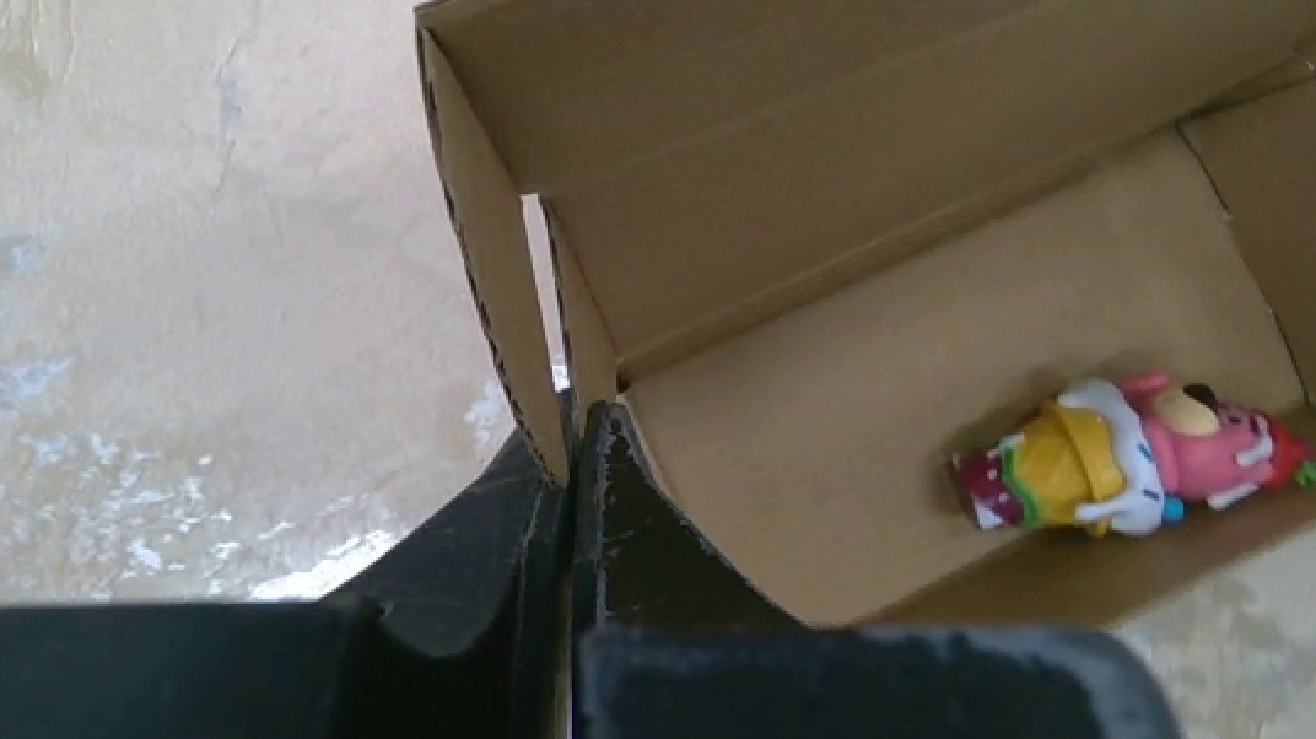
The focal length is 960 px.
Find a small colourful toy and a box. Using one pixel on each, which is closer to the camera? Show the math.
Small colourful toy: at (1108, 455), depth ≈ 22.3 cm
Box: at (772, 195), depth ≈ 16.3 cm
Comparison: 16.3 < 22.3
Closer to the camera: box
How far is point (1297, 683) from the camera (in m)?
0.256
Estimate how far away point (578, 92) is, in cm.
10.7
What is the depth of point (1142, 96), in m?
0.204
